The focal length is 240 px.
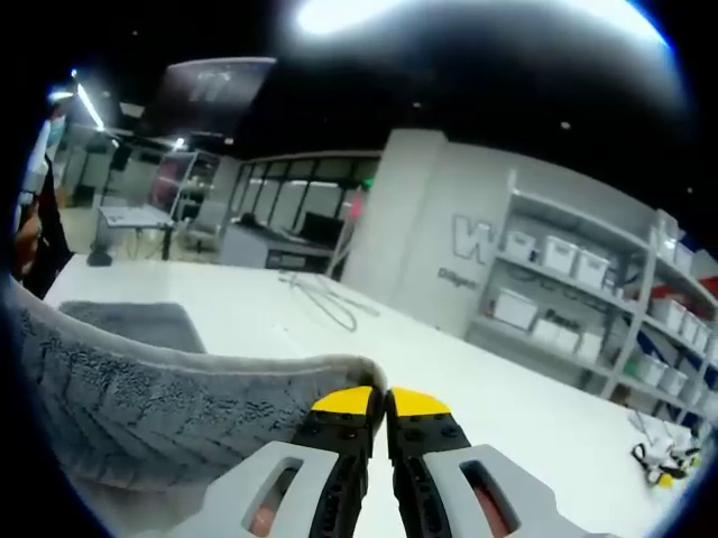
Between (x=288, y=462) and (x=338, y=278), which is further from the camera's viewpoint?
(x=338, y=278)

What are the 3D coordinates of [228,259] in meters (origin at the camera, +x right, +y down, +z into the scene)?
(-1.797, -0.247, 2.558)

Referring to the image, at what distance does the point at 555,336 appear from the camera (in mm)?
1628

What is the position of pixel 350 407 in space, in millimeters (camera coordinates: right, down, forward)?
(-9, 51, 86)

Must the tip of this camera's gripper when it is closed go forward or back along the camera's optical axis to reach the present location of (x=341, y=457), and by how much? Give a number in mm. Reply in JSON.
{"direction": "back", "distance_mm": 72}

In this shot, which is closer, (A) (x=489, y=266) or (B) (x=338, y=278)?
(A) (x=489, y=266)

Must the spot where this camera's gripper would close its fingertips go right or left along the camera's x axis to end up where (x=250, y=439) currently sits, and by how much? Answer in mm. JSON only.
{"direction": "left", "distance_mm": 79}

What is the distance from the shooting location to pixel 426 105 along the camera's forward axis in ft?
6.768

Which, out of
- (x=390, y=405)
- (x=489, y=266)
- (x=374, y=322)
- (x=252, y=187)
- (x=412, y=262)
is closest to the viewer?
(x=390, y=405)

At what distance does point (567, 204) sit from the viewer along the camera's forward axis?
1.846 metres

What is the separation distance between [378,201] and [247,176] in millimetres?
4572

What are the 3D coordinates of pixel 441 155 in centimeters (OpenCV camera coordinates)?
(84.4, -154.5, 259.6)

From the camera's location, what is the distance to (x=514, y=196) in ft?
5.571

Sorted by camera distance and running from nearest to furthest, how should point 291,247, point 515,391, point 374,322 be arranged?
1. point 515,391
2. point 374,322
3. point 291,247

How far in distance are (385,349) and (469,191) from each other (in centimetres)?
243.9

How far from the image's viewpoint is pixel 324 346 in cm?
49.6

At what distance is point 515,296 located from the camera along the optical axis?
1.825m

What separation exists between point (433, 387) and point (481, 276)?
7.118 feet

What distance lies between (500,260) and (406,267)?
1.087 meters

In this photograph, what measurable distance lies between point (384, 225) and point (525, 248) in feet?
5.216

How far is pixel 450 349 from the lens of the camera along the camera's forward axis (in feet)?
2.371

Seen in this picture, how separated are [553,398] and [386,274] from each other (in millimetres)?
2284

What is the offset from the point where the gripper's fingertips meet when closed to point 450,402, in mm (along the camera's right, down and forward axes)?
(140, 187, 279)

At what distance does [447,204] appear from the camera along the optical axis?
256.3 cm

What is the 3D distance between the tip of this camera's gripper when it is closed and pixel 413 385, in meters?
0.364

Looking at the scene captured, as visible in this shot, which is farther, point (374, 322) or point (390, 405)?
point (374, 322)

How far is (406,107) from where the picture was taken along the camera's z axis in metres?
2.237
